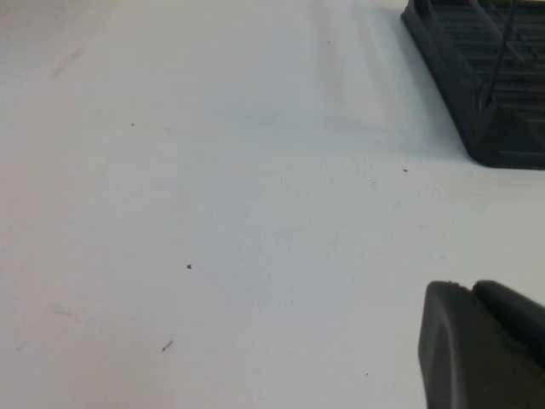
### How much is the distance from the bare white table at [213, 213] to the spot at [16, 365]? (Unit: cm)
14.5

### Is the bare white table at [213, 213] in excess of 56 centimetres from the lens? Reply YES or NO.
NO

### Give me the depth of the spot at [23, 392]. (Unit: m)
0.249

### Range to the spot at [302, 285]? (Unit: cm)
29.8

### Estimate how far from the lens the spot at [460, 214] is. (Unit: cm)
34.5

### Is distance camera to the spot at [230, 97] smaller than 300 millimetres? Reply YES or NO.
NO

